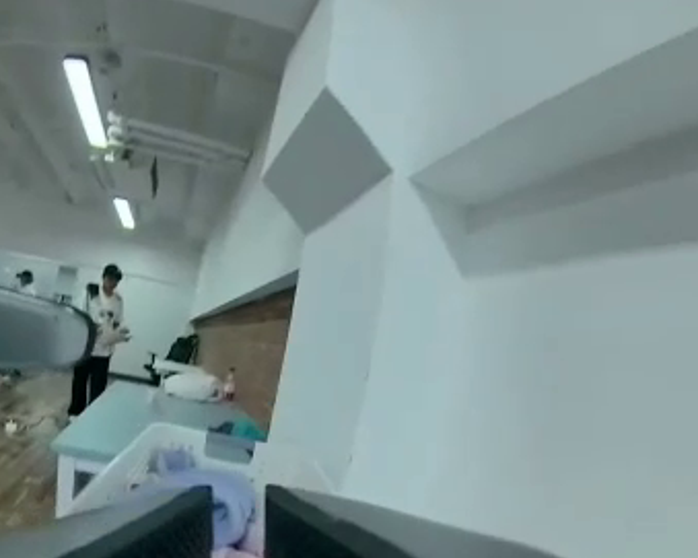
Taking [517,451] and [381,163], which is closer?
[517,451]

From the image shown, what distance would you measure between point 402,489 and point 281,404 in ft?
1.290

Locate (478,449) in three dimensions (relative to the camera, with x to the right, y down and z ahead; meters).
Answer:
(0.231, 0.267, 0.484)

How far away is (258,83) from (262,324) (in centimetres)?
188.2

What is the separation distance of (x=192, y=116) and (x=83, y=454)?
308.4 centimetres

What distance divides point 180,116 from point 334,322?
9.972 feet

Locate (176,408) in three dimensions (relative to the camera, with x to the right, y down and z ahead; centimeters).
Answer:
(-80.4, 61.9, 123.4)

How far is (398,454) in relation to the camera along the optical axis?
506 mm

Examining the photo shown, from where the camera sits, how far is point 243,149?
2.827 metres

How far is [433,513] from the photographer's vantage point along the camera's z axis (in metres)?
0.489

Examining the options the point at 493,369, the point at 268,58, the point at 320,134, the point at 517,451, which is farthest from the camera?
the point at 268,58

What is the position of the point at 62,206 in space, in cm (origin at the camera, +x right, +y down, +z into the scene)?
(-460.0, -149.1, 379.0)

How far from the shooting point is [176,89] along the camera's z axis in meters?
2.330

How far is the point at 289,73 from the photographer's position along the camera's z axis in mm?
935

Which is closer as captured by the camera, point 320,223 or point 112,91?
point 320,223

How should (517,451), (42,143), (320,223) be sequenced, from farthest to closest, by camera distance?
1. (42,143)
2. (320,223)
3. (517,451)

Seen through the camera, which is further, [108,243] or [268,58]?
[108,243]

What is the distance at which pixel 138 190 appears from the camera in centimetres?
349.5

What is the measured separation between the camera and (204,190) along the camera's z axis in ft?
12.240

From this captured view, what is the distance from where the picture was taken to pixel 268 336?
1572 millimetres

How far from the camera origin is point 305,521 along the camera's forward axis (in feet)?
0.230

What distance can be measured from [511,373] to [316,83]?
0.646 metres

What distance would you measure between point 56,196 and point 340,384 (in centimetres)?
597.1
